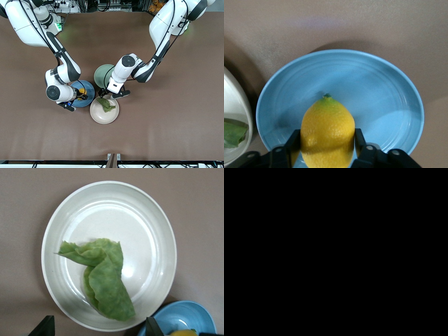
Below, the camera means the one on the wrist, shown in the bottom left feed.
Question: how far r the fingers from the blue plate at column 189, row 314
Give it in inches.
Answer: ~8.0 in.

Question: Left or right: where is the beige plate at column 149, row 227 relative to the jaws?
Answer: Right.

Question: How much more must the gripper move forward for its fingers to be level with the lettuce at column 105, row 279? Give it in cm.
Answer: ~3.4 cm.

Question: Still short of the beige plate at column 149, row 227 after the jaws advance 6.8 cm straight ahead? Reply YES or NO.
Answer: YES.

